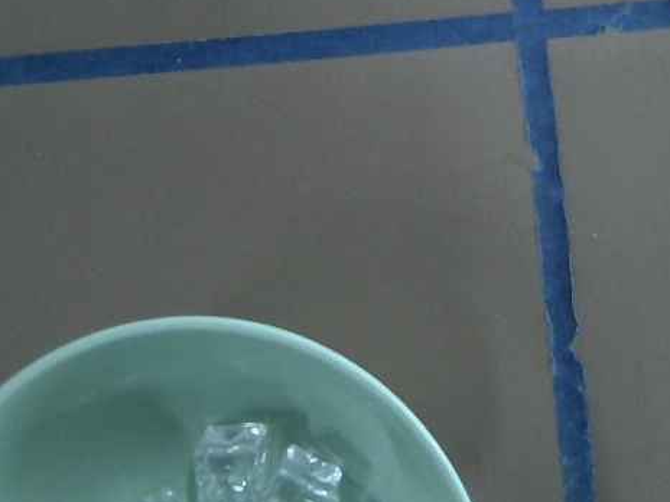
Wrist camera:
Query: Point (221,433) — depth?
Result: Looking through the camera, point (221,433) is about 19.9 centimeters away.
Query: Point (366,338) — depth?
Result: Looking through the camera, point (366,338) is about 20.7 centimeters away.
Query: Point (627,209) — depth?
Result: Looking through the camera, point (627,209) is about 20.4 centimeters away.
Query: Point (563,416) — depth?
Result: Looking through the camera, point (563,416) is about 20.1 centimeters away.
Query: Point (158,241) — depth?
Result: Looking through the camera, point (158,241) is about 21.4 centimeters away.
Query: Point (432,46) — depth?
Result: Looking through the camera, point (432,46) is about 21.2 centimeters away.
